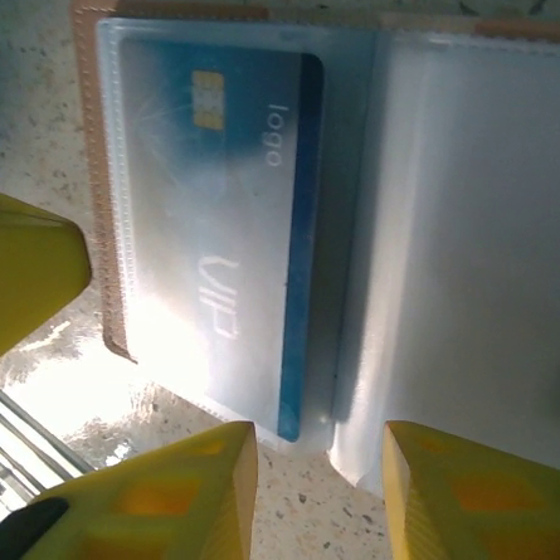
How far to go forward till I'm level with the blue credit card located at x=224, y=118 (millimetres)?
Around 31 mm to go.
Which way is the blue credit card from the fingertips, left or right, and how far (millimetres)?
19 mm left to line up with the blue credit card.
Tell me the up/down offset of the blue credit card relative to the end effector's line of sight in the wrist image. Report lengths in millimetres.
You need 55 mm up.
